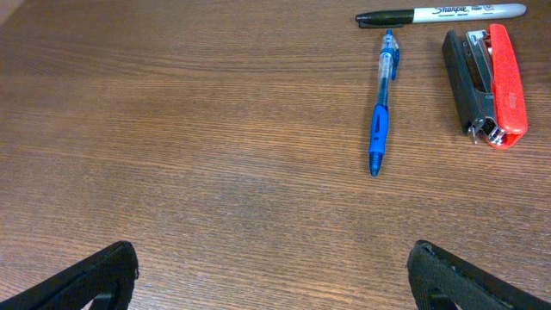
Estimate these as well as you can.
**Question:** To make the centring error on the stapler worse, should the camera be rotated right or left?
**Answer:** left

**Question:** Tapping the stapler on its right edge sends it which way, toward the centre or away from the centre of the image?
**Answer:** toward the centre

